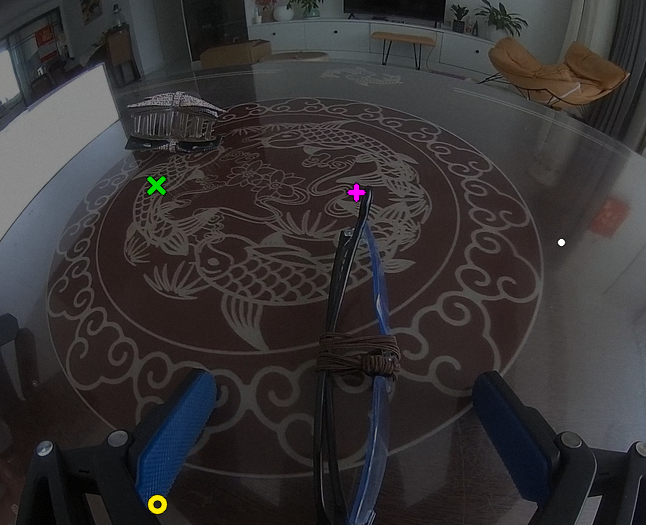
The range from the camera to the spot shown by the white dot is 15.6 cm.
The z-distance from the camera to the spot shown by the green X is 21.3 cm.
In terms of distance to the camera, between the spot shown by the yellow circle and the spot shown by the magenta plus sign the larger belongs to the spot shown by the magenta plus sign.
